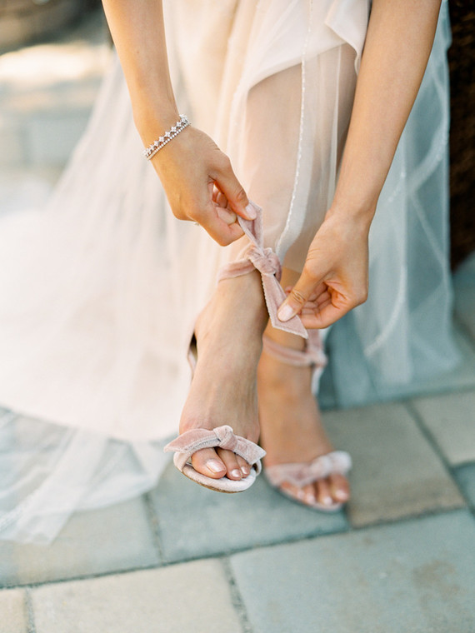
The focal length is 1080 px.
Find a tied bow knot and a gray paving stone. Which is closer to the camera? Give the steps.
Tied bow knot: at (267, 272), depth ≈ 95.4 cm
Gray paving stone: at (230, 518), depth ≈ 110.7 cm
Depths: 95.4 < 110.7
Closer: tied bow knot
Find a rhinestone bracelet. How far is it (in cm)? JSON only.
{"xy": [167, 137], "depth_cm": 93.6}
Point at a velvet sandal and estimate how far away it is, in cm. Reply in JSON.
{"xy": [224, 431], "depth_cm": 91.3}
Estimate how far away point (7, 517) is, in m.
1.05
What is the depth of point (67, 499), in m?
1.08
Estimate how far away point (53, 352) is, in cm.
124.0
